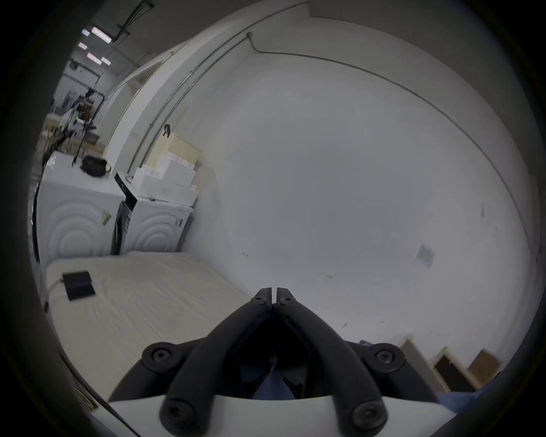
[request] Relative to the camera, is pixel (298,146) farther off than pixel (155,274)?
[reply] Yes.
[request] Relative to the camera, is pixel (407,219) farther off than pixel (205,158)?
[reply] No.
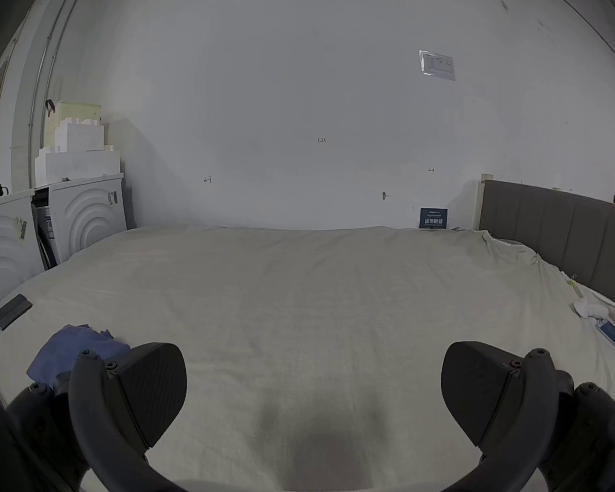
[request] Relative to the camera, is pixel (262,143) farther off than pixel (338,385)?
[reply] Yes.
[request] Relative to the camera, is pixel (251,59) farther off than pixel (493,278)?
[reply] Yes.
